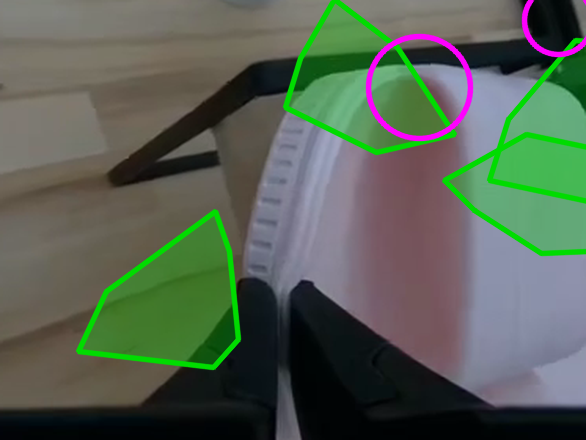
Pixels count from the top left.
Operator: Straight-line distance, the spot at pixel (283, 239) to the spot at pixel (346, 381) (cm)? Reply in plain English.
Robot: ~4.5cm
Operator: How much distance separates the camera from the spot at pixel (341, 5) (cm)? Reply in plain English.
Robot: It's roughly 46.8cm from the lens.
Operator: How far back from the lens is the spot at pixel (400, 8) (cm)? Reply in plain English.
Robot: 51.8cm from the camera.
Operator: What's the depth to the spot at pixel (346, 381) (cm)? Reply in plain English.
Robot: I'd estimate 6.6cm.
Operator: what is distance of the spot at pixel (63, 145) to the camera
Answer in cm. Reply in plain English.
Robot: Depth: 29.9cm.
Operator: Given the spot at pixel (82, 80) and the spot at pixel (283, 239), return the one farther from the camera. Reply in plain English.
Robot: The spot at pixel (82, 80) is the more distant one.
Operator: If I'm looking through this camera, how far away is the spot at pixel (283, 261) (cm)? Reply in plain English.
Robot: Estimated at 10.5cm.
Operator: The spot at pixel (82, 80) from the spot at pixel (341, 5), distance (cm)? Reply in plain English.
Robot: It comes to 25.9cm.
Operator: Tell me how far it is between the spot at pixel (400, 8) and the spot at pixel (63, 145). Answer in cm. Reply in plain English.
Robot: Looks like 36.7cm.
